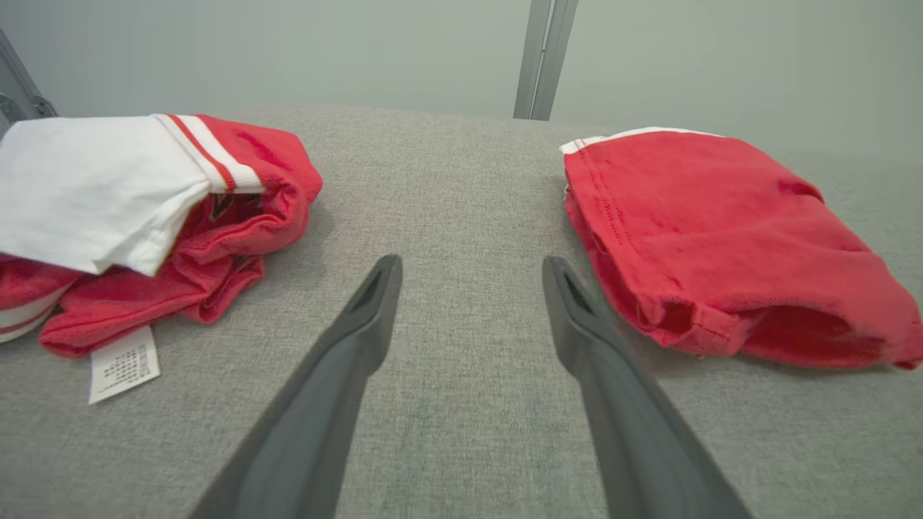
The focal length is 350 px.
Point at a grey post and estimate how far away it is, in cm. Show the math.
Pixel: (534, 58)
Edges: (522, 55), (562, 62)
Size in the image = √((562 − 522)² + (62 − 55)²) = 41 px
True size ≈ 7.3 cm
Depth = focal length × true size / size in the image = 350 × 7.3 / 41 = 62.3 cm
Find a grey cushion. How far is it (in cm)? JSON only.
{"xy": [448, 179], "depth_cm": 26.4}
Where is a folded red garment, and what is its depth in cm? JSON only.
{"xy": [721, 238], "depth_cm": 15.5}
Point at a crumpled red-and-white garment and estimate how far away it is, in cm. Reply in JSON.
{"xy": [179, 194], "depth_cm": 14.1}
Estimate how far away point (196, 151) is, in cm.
15.1
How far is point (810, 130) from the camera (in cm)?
68.0
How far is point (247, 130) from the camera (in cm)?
18.1
